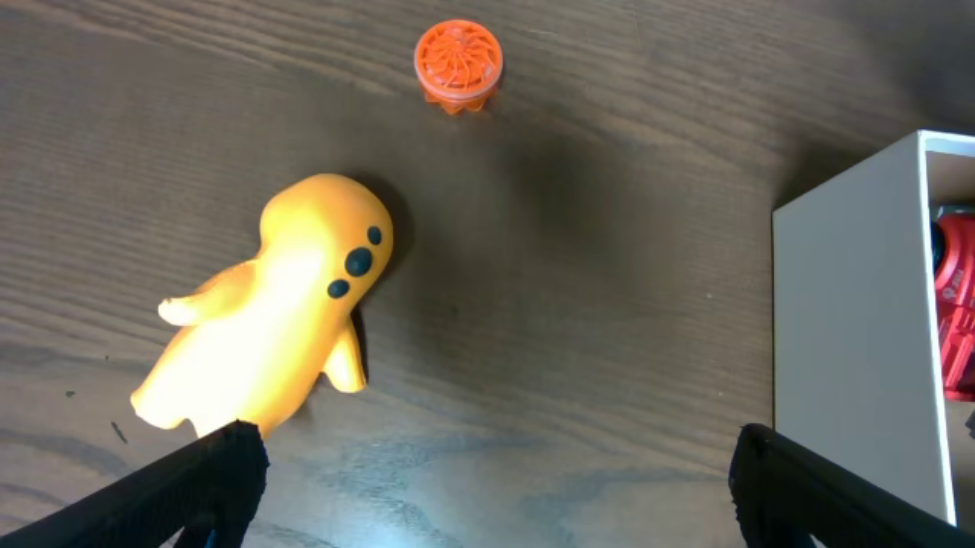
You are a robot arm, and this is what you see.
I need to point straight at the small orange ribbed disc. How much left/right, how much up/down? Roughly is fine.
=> Left by 2 centimeters, up by 6 centimeters
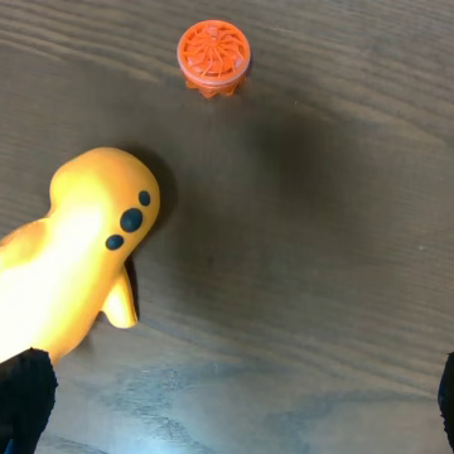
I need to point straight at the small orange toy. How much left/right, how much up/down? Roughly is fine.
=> Left by 2 centimeters, up by 5 centimeters
